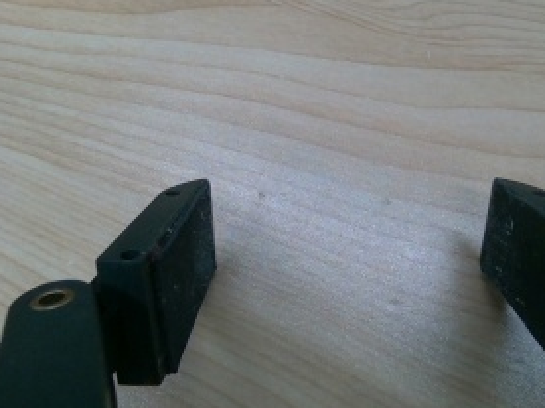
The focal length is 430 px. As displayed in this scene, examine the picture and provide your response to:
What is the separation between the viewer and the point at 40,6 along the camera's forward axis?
161mm

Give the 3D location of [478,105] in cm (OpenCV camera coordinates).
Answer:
(6.2, -3.0, 12.3)

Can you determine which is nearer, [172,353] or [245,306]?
[172,353]

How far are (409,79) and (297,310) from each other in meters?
0.079

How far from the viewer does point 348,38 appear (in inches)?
5.52

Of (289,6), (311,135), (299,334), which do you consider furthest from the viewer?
(289,6)

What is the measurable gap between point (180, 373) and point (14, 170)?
0.251 ft

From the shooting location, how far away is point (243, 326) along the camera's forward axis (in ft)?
0.331

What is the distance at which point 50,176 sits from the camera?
12.6 centimetres

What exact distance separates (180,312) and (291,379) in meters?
0.033

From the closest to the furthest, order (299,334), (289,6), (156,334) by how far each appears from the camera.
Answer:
(156,334)
(299,334)
(289,6)

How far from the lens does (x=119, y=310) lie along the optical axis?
6.7 centimetres

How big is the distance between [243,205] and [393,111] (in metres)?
0.053

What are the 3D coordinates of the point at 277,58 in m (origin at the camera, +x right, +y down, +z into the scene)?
(0.002, -0.048, 0.139)

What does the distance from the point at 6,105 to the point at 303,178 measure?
9.6 centimetres

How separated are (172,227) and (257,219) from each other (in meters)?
0.040

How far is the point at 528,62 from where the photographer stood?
12.9 cm

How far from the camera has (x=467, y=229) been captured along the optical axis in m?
0.106

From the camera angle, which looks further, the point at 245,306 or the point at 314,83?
the point at 314,83

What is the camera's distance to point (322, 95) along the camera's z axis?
130mm

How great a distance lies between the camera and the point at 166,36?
0.486ft

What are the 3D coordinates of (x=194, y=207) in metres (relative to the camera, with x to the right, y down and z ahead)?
(-0.015, 0.001, 0.085)

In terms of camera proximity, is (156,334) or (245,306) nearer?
(156,334)
